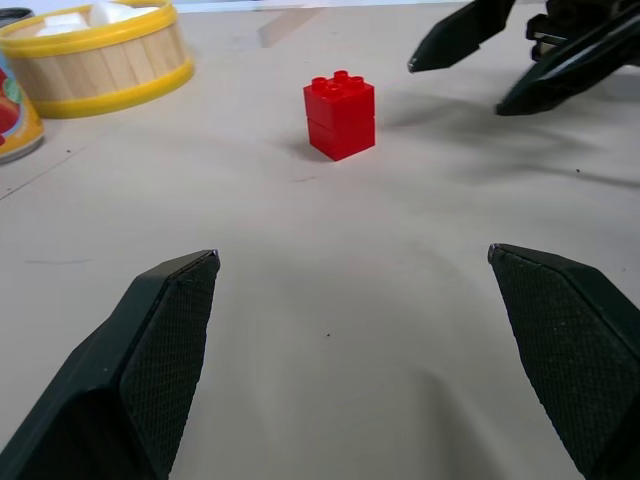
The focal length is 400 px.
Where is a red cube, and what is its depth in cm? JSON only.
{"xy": [341, 117], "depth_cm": 21.5}
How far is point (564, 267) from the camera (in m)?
0.075
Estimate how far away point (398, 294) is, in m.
0.148
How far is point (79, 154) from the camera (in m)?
0.281
